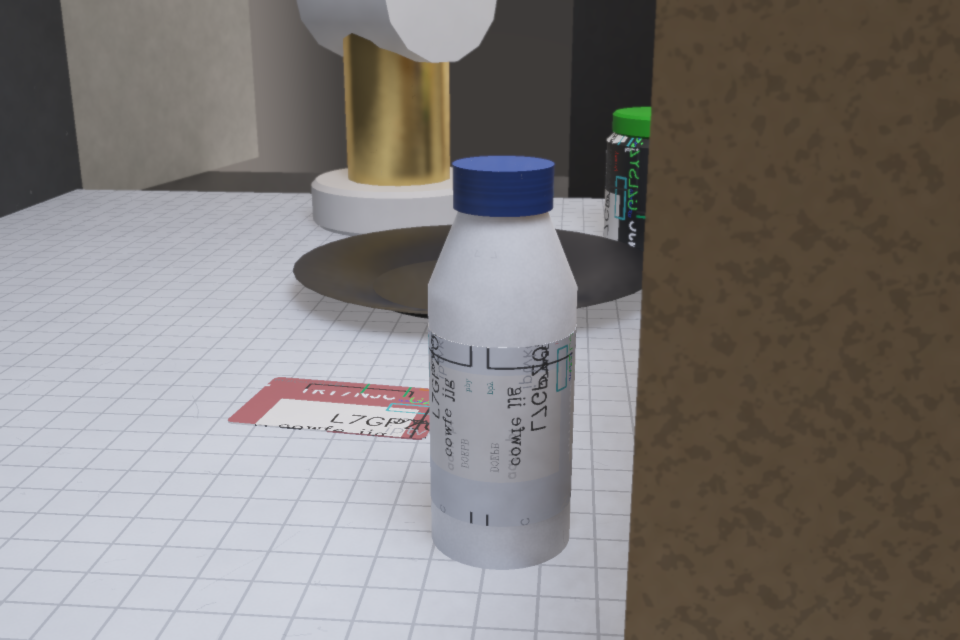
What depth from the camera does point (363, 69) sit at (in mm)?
739

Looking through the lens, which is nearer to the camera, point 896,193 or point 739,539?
point 896,193

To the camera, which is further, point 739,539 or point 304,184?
point 304,184

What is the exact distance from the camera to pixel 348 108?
2.506ft

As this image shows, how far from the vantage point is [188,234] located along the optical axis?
0.758 m

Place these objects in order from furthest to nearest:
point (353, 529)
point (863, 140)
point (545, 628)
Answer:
point (353, 529) > point (545, 628) > point (863, 140)

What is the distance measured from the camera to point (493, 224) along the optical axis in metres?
0.286

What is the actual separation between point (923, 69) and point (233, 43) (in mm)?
5473

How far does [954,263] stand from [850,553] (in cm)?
4.9

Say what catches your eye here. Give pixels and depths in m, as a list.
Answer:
- bottle (501, 370): 0.290 m

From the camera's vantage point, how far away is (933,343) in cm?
14.7

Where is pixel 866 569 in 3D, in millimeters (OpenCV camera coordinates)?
(62, 40, 159)

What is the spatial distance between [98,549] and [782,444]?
0.797ft

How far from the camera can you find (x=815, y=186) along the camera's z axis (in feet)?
0.471

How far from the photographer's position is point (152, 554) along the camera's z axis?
1.044 ft

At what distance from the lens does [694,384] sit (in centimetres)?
15.6

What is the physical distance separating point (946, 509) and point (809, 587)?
0.081ft

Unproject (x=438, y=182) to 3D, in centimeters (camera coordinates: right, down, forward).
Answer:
(-3.2, -10.6, 77.3)
